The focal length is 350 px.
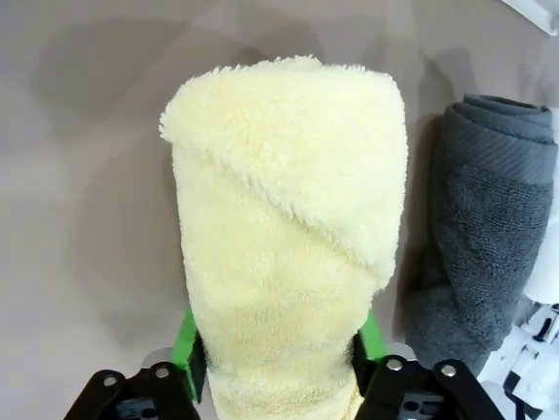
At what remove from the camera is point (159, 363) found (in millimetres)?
100

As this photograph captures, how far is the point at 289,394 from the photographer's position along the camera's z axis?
0.395 feet

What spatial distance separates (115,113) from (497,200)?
0.19m

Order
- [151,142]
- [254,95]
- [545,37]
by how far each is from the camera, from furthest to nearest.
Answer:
[545,37]
[151,142]
[254,95]

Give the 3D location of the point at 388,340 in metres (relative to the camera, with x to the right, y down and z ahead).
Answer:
(0.087, 0.102, 0.255)

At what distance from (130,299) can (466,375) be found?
0.452 feet

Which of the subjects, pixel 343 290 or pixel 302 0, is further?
pixel 302 0

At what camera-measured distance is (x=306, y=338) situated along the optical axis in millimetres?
109

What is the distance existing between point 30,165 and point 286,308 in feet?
0.35

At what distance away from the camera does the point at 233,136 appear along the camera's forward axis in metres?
0.08

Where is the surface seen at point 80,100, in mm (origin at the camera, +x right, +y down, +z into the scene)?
(-74, -42, 113)

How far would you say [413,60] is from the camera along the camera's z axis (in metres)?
0.19

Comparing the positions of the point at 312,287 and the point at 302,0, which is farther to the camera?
the point at 302,0

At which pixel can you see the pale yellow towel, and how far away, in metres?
[283, 228], 0.092 metres

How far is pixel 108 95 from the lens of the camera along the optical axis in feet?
0.39

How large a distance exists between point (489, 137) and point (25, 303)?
23.7cm

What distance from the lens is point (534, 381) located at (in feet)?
1.42

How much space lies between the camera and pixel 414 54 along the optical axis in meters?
0.18
